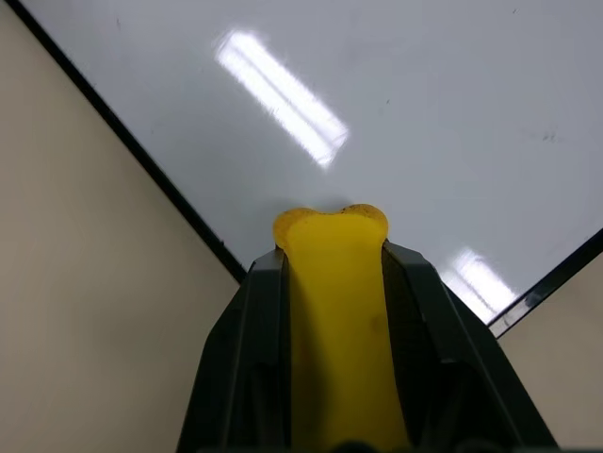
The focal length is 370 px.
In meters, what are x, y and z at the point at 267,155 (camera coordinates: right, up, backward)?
(-0.009, 0.023, -0.118)

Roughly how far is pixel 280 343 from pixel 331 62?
9.2 cm

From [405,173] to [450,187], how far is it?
1.4 cm

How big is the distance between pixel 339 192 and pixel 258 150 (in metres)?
0.029

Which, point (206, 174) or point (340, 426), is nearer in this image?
point (340, 426)

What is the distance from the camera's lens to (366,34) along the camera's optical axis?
0.388 ft

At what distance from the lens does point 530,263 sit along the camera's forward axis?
0.105m

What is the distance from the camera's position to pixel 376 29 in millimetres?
118

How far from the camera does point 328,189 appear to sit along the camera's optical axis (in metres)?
0.117

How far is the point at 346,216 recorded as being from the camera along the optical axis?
10.0 cm

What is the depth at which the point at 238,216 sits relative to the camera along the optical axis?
117 mm

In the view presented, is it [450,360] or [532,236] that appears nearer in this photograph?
[450,360]

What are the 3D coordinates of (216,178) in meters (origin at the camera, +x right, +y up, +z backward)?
(-0.025, 0.015, -0.118)

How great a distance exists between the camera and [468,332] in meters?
0.066

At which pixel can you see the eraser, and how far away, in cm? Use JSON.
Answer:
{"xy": [337, 310], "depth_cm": 9.2}

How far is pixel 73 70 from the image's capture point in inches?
4.83

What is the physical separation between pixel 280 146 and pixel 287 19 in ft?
0.137
